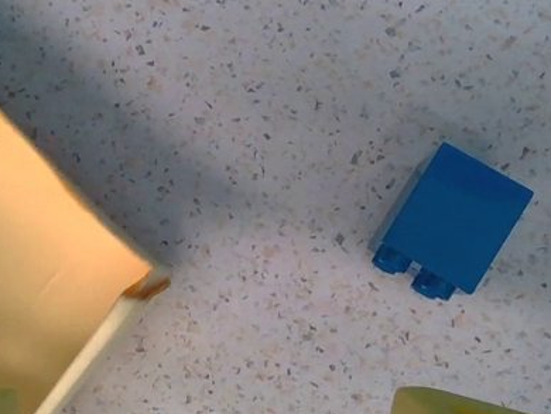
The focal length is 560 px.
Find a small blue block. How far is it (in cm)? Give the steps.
Pixel: (452, 223)
Edges: (411, 285), (485, 166)
Apparent size = √((485 − 411)² + (285 − 166)²) = 140 px
Real size ≈ 4.7 cm
Distance from the camera = focal length × real size / apparent size = 560 × 4.7 / 140 = 18.8 cm
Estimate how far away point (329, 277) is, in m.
0.208
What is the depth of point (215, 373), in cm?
21.0
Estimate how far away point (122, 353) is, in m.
0.216
